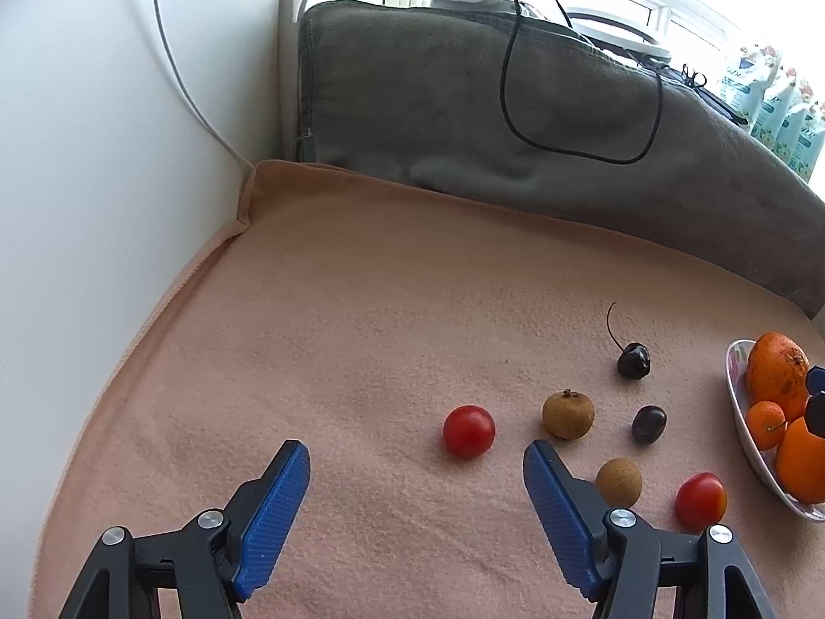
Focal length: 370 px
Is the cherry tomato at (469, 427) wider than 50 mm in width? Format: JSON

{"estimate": false}

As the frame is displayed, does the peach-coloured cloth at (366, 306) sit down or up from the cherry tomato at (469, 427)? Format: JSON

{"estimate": "up"}

